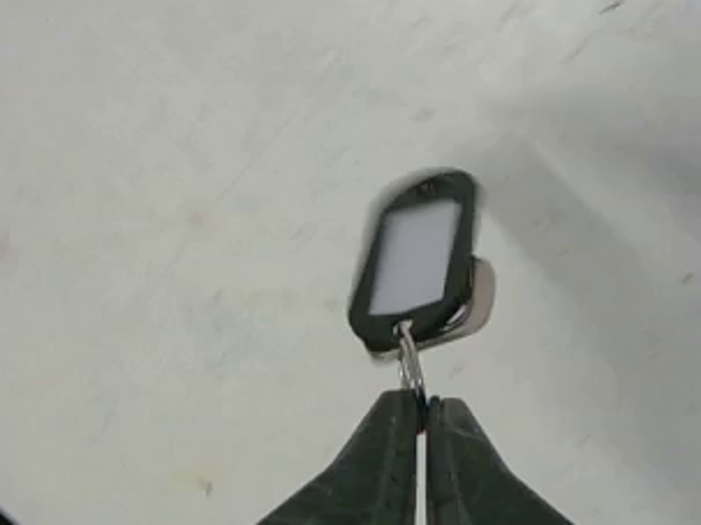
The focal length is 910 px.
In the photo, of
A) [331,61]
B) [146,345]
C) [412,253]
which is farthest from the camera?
[146,345]

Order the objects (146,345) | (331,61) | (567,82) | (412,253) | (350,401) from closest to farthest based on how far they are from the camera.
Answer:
(412,253), (567,82), (331,61), (350,401), (146,345)

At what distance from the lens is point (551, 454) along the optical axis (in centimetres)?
24.2

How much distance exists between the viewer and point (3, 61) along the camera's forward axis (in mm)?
252

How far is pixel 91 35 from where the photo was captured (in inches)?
9.27

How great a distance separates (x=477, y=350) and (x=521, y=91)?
0.236ft

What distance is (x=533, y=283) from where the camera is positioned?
217 mm

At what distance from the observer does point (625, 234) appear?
20.0 centimetres

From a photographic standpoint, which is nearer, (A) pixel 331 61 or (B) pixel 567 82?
(B) pixel 567 82

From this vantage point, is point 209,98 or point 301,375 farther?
point 301,375

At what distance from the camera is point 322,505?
0.096 metres

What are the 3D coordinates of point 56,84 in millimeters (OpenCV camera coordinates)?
(-76, -46, 249)

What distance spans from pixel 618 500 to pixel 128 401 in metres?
0.161

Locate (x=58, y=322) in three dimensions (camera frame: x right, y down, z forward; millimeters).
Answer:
(-92, 19, 300)

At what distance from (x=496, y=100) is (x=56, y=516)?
0.852 ft

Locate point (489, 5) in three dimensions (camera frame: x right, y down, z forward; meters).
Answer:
(0.029, -0.053, 0.188)

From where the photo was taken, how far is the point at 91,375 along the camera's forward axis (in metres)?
0.308

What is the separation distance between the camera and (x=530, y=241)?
0.695ft

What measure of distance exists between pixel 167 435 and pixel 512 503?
0.229 metres

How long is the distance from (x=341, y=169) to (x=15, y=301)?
0.137 meters

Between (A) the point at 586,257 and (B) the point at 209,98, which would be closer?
(A) the point at 586,257

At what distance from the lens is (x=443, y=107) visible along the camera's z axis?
0.204 m
